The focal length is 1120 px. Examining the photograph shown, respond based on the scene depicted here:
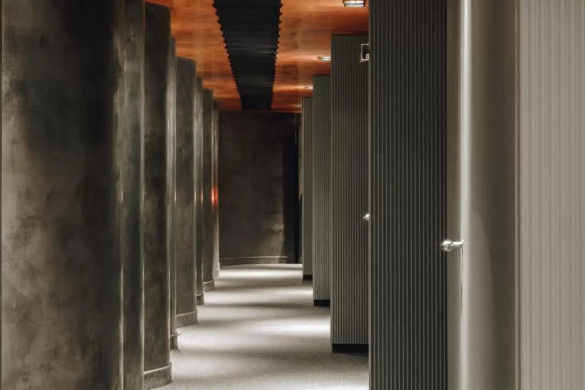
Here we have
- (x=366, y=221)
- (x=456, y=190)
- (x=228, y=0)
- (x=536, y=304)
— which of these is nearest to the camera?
(x=536, y=304)

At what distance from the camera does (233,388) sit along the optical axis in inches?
375

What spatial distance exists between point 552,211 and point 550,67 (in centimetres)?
36

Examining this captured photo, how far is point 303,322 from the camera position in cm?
1456

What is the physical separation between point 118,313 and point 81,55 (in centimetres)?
134

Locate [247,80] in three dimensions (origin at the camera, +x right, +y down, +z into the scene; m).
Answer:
(-0.63, -1.60, 15.65)

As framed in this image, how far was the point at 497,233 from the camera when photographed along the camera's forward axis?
336cm

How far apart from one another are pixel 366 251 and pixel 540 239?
909 cm

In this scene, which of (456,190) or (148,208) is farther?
(148,208)

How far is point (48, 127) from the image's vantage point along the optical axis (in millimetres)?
5034

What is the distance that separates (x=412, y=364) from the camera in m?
7.15

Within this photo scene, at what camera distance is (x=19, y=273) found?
16.2ft

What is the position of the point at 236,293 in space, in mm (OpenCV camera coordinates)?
(-939, 1666, 18871)

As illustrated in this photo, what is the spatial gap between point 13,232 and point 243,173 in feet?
67.8

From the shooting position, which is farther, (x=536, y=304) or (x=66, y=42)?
(x=66, y=42)

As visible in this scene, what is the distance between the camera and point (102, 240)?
5.43 m

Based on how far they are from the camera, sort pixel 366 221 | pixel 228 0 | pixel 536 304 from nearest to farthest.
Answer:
pixel 536 304, pixel 228 0, pixel 366 221

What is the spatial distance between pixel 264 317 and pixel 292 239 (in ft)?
36.2

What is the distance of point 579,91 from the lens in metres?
2.84

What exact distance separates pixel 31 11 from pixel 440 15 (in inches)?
116

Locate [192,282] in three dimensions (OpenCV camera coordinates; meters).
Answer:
(-1.25, 1.10, 14.04)

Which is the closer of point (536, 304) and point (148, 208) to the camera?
point (536, 304)

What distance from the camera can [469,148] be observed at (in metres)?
4.42
